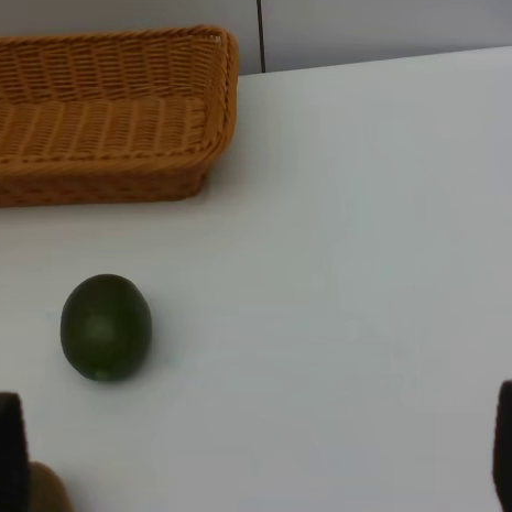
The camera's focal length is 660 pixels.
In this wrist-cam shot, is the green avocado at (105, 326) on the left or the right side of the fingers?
Left
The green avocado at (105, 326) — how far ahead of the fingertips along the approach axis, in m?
0.261 metres
